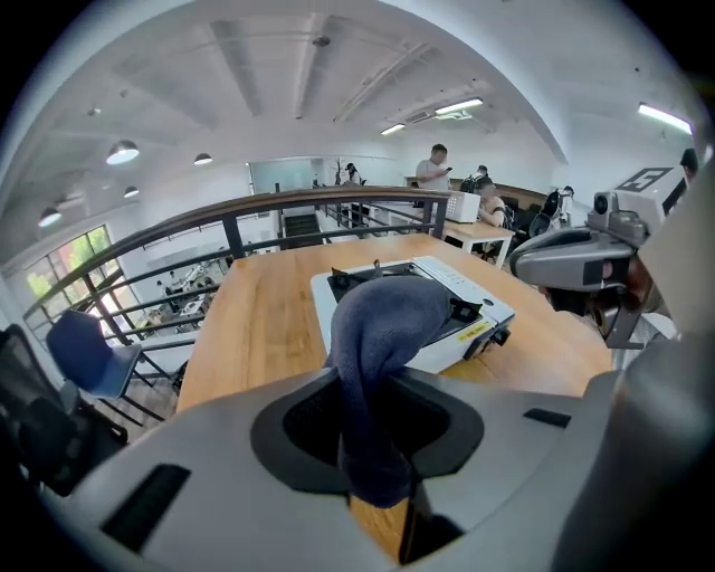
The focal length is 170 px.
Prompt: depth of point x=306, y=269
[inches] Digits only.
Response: 21.7

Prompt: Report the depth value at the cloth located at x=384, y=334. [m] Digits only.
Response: 0.099

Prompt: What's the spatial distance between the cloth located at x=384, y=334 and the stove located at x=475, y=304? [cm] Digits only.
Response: 22.1

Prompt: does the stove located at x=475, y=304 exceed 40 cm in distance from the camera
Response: No

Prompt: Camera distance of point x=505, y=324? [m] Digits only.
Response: 0.238

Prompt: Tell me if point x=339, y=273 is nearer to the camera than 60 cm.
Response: Yes

